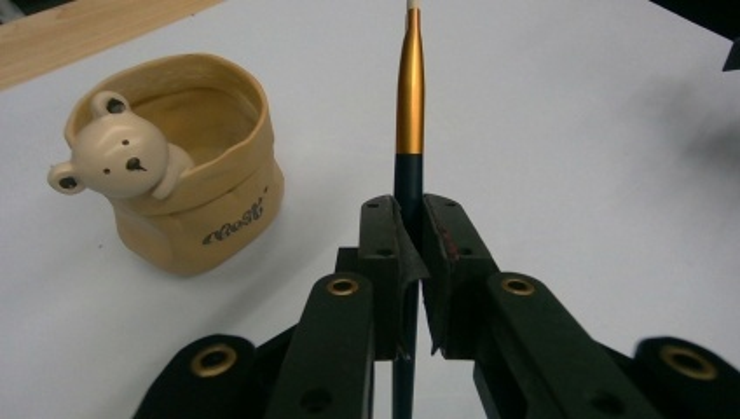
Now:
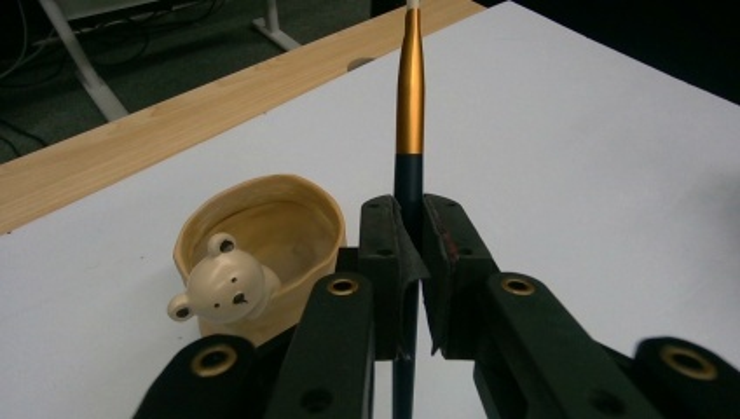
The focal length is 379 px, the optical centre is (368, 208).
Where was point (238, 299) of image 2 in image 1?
[132, 165]
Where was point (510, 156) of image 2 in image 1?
[459, 65]
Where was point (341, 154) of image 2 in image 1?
[279, 60]
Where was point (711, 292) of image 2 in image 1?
[641, 193]
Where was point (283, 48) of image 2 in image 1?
out of view
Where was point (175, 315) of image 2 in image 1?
[58, 184]
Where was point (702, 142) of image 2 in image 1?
[647, 56]
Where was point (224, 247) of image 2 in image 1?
[112, 106]
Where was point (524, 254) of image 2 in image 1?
[468, 159]
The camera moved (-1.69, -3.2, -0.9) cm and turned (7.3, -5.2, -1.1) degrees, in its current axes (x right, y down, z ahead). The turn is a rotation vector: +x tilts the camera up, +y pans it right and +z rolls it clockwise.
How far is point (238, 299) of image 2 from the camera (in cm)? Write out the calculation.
Match in image 1: (132, 165)
Lens distortion: small
Without the rotation = (132, 165) rotated by (-7.3, 5.2, 1.1) degrees = (179, 210)
Parallax in y = 210 - 299 = -89 px
Pixels from centre = 210 - 208 = 2 px
Depth = (focal length * move down - pixels from centre * move ahead) / parallax = (379 * (-3.2) - 2 * (-0.9)) / (-89) = (-1212.8 - (-1.8)) / (-89) = -1211 / (-89) = 13.6 cm
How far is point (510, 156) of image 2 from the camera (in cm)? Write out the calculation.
Match in image 1: (459, 65)
Lens distortion: small
Without the rotation = (459, 65) rotated by (-7.3, 5.2, 1.1) degrees = (494, 117)
Parallax in y = 117 - 156 = -39 px
Pixels from centre = 117 - 208 = -91 px
Depth = (focal length * move down - pixels from centre * move ahead) / parallax = (379 * (-3.2) - (-91) * (-0.9)) / (-39) = (-1212.8 - 81.9) / (-39) = -1294.7 / (-39) = 33.2 cm
